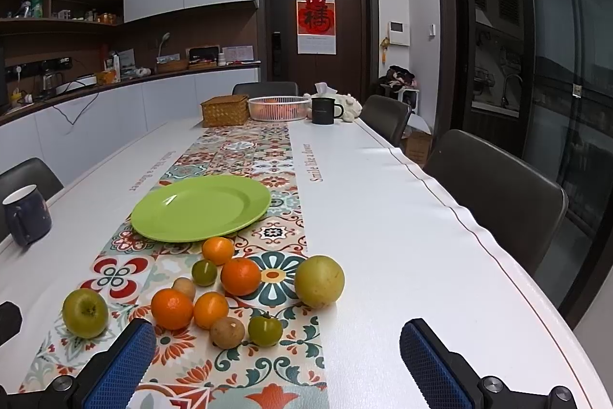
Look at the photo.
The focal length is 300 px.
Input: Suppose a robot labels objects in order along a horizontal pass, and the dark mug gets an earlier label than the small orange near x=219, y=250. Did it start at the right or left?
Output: right
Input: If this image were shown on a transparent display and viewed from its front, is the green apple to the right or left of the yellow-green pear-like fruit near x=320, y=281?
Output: left
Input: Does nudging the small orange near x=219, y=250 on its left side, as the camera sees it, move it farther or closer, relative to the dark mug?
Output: closer
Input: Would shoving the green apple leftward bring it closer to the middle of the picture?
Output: no
